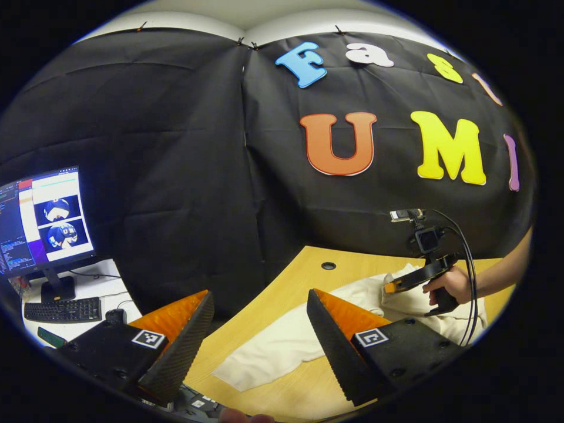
> Along the viewing direction, how far away is pixel [393, 174]? Report lengths in cm. Round it. Tell me briefly.
Estimated at 60 centimeters.
> What's the length of the vector from pixel [308, 76] to pixel [123, 218]? Report lengths in cm. Round it. Answer in a sentence.
I get 102 centimeters.
> What's the depth to pixel [308, 76]? Report lengths in cm. Round it. Tell me briefly.
64 centimeters, roughly.
> distance from camera to pixel [240, 148]? Report lengths in cm. Round it. Tell me briefly.
77 centimeters.
> Depth estimate for pixel [123, 218], please. Report lengths in cm. Round it. Answer in a sentence.
It's 50 centimeters away.
> Which is the more distant of pixel [211, 144] and pixel [355, 326]? Answer in a sentence.
Pixel [211, 144] is more distant.
